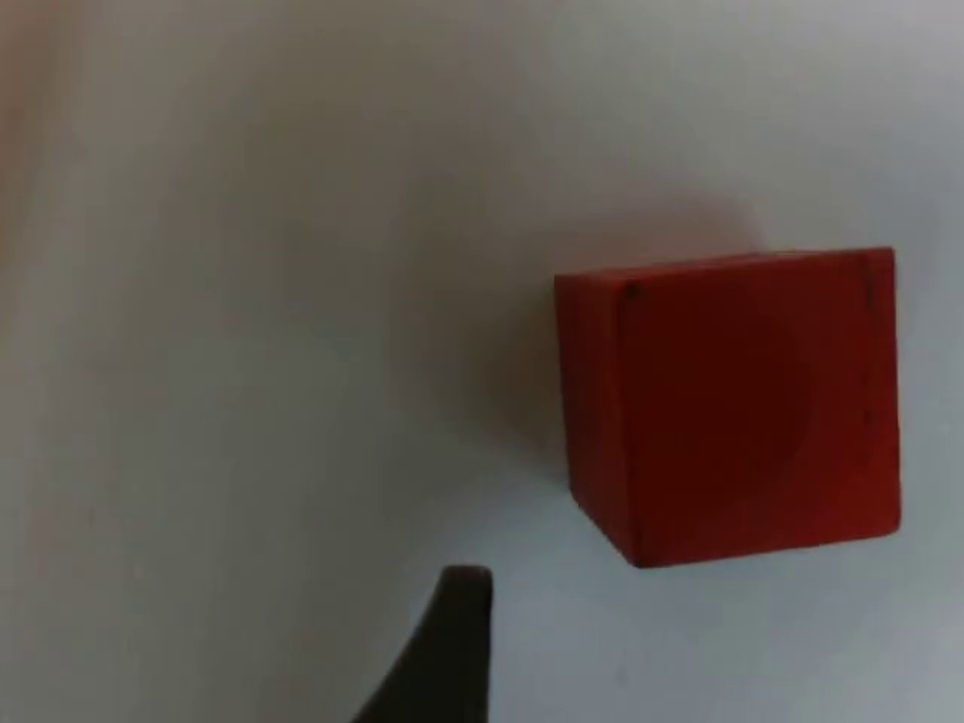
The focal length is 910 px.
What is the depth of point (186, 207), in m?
0.191
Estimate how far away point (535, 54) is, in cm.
19.6
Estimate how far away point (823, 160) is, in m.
0.206
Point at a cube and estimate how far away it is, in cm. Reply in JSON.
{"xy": [731, 407], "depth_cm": 15.7}
